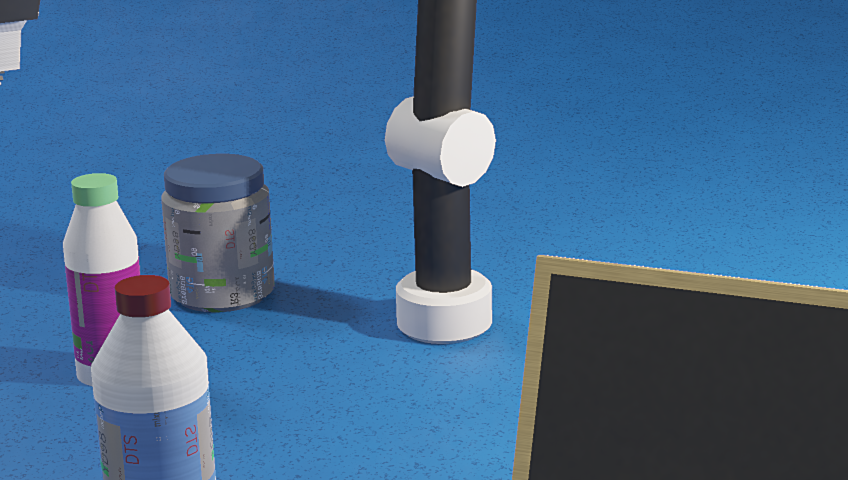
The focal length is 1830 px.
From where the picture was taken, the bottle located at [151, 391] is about 3 feet away.
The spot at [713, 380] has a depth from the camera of 3 feet.
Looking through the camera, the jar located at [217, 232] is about 4 feet away.
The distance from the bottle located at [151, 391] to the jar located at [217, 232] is 1 foot.
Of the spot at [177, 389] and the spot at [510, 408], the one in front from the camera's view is the spot at [177, 389].
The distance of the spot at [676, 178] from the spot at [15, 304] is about 2 feet.
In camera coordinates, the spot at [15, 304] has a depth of 5 feet.
